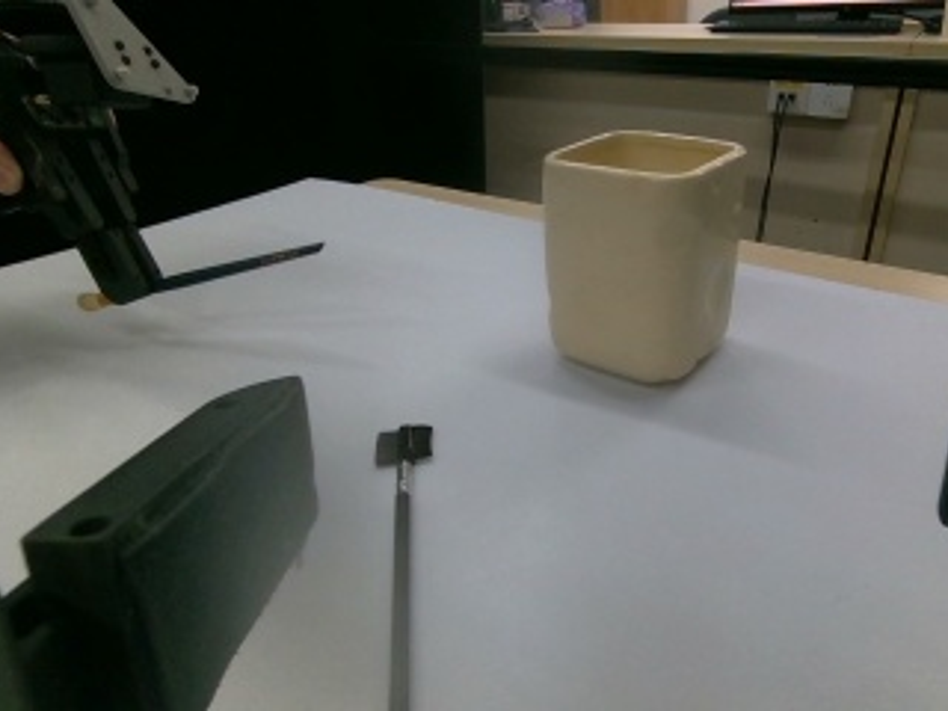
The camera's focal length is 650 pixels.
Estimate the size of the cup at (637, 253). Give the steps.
Actual size ≈ 13.6 cm
Edges: (629, 377), (646, 131)
Size in pixels = sqrt((646 - 629)^2 + (377 - 131)^2) = 247 px
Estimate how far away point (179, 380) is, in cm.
34.9
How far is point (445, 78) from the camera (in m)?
1.371
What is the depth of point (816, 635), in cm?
20.5
